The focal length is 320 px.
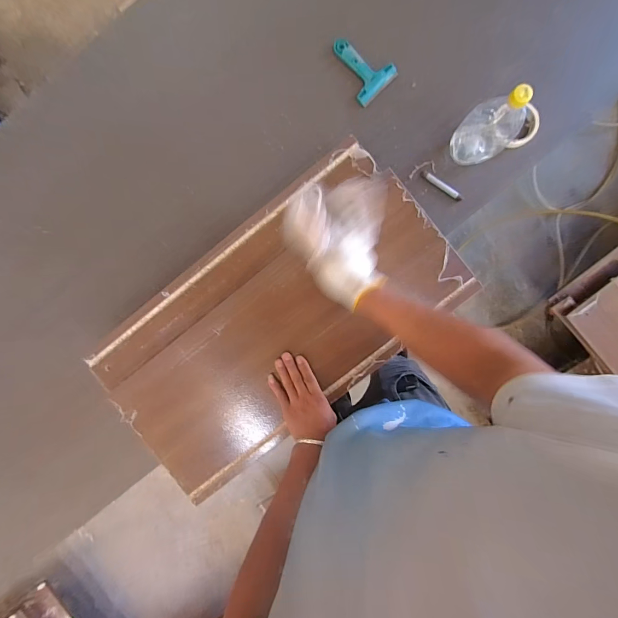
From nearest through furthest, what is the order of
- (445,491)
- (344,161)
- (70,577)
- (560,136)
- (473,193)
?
1. (445,491)
2. (344,161)
3. (473,193)
4. (560,136)
5. (70,577)

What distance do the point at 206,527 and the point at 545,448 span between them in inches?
62.01

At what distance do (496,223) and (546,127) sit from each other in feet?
1.382

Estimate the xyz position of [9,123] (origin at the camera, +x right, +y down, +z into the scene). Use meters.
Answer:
(-0.668, -0.413, 0.711)

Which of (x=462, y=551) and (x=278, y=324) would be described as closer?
(x=462, y=551)

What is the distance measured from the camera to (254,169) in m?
0.727

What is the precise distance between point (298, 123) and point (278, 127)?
0.151 feet

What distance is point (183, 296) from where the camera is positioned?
2.065 feet

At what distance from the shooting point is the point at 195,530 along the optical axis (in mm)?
1400

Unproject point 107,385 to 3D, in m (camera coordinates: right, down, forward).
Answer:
(-0.398, 0.152, 0.629)

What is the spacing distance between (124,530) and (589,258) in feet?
7.130

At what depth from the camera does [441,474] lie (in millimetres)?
279

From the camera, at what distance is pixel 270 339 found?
610 millimetres

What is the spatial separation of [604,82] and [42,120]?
5.542 feet

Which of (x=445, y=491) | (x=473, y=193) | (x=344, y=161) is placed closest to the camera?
(x=445, y=491)

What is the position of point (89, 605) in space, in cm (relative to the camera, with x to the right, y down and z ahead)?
(-95.0, 128.7, 138.2)

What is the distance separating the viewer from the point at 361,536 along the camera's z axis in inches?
11.14

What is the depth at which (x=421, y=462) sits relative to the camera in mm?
312

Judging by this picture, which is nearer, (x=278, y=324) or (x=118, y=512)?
(x=278, y=324)

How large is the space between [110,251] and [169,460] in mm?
487

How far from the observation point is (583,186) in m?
1.257

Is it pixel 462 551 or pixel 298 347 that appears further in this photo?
pixel 298 347

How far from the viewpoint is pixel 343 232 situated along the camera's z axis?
1.833 ft
